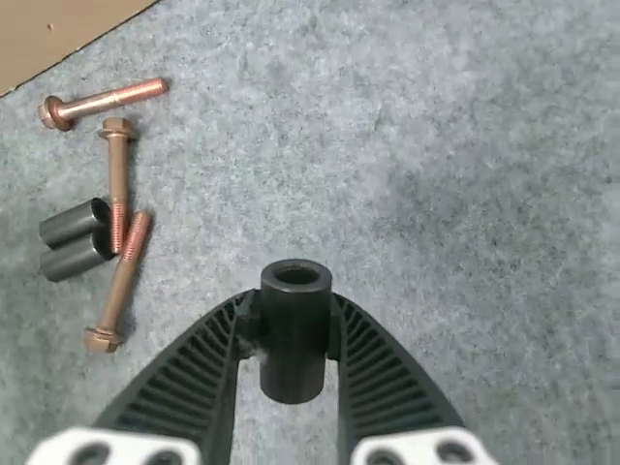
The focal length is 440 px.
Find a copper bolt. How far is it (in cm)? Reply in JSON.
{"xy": [56, 113], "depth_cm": 25.2}
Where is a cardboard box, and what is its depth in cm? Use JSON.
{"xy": [42, 31], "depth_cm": 24.9}
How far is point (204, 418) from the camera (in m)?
0.084
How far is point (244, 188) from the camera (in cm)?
23.5
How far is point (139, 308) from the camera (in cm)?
23.6
